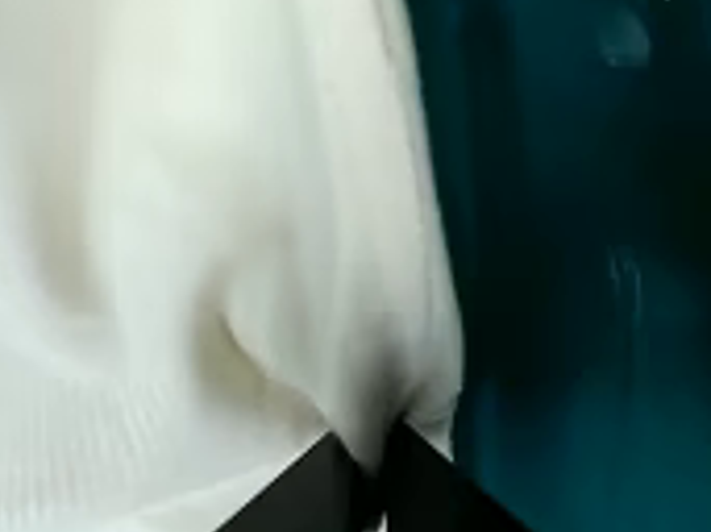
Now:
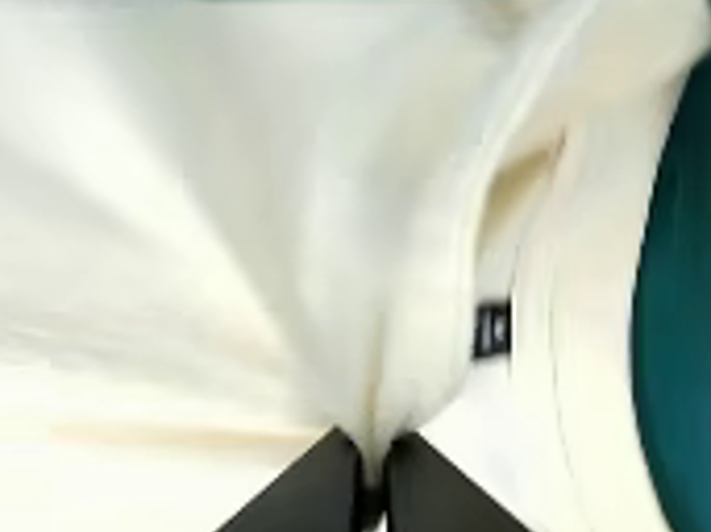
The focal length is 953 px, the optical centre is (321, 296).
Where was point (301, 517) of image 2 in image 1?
on the gripper
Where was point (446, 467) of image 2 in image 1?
on the gripper
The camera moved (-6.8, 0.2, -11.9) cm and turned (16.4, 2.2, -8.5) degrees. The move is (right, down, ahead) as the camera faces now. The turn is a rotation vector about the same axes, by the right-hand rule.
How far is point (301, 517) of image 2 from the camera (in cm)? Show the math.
Same point in image 1: it moves with the camera, so can't triangulate
Depth ≈ 12.3 cm
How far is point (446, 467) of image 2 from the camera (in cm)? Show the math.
Same point in image 1: it moves with the camera, so can't triangulate
Depth ≈ 14.4 cm
